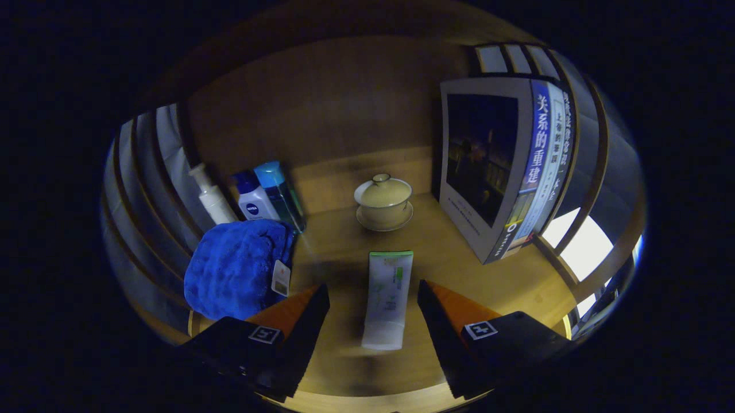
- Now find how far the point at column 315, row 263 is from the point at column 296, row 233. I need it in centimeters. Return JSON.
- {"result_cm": 8.3}
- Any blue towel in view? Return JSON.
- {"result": true}
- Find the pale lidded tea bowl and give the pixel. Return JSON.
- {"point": [383, 200]}
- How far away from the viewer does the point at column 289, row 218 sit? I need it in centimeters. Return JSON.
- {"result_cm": 27.5}
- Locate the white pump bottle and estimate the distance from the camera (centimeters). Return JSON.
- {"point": [212, 197], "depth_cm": 23.9}
